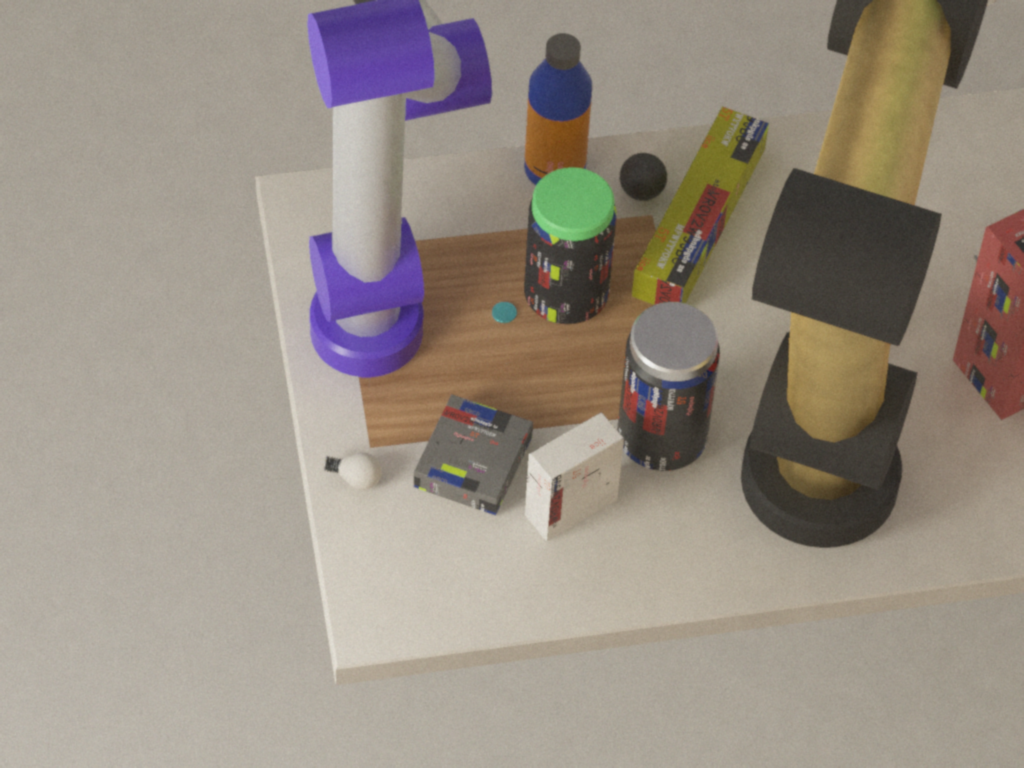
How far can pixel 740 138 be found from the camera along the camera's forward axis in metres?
2.906

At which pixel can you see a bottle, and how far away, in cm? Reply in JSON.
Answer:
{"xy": [558, 110], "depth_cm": 282.2}

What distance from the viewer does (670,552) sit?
8.884ft

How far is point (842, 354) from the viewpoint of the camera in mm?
2424

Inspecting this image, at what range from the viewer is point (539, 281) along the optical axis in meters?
2.792

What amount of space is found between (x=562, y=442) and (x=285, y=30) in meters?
1.342

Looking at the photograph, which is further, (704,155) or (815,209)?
(704,155)

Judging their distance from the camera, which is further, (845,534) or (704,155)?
(704,155)

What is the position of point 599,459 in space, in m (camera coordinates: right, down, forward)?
(0.071, 0.061, 2.658)

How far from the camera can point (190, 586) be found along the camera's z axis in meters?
3.441

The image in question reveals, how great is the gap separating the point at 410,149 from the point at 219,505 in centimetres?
52.5

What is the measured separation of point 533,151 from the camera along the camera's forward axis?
288.4 cm

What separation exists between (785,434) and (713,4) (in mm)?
1381

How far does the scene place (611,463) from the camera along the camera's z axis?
8.783 feet

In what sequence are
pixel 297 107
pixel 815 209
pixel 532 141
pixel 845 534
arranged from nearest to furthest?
pixel 815 209
pixel 845 534
pixel 532 141
pixel 297 107

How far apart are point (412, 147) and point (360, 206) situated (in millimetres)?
1172

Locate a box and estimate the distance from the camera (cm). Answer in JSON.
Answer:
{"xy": [573, 476], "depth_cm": 265.2}

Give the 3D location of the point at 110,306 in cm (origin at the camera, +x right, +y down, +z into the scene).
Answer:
(-44.5, -8.6, 364.0)

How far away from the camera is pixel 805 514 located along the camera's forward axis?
2691 millimetres
